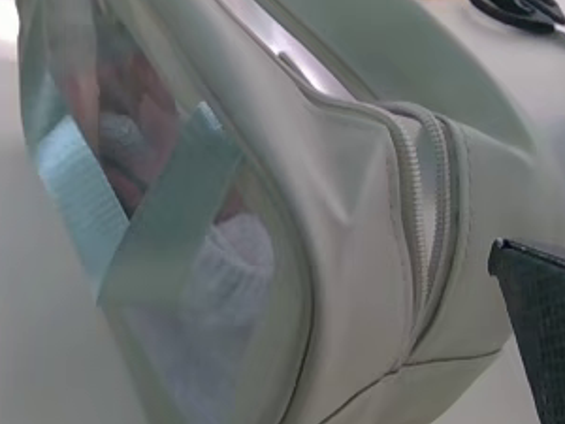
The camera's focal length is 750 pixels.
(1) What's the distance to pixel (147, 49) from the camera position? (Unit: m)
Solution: Approximately 0.211 m.
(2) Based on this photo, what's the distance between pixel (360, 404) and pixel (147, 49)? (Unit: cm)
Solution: Straight line: 11.6 cm.
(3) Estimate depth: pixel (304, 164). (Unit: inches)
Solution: 6.8 in from the camera.
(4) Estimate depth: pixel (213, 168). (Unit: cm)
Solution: About 18.7 cm.
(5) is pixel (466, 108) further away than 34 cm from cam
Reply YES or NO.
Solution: NO
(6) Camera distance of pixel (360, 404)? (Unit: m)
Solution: It's roughly 0.207 m from the lens.
